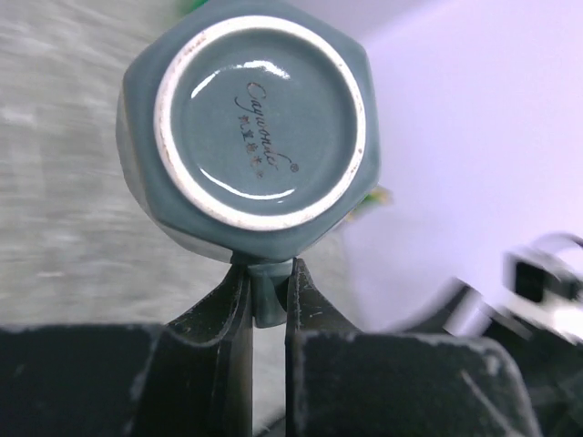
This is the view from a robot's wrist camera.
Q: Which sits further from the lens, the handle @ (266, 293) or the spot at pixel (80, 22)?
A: Between the spot at pixel (80, 22) and the handle @ (266, 293), the one lying at greater depth is the spot at pixel (80, 22).
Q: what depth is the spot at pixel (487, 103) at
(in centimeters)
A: From the viewpoint of this photo, the spot at pixel (487, 103) is 68.4cm away.
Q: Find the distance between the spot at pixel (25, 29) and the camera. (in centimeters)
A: The range from the camera to the spot at pixel (25, 29) is 38.0cm.
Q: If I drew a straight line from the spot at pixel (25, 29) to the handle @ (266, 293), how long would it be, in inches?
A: A straight line from the spot at pixel (25, 29) to the handle @ (266, 293) would be 17.9in long.
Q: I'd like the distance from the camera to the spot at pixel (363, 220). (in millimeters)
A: The spot at pixel (363, 220) lies at roughly 839mm from the camera.
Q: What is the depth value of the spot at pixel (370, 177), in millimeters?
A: The depth of the spot at pixel (370, 177) is 103mm.
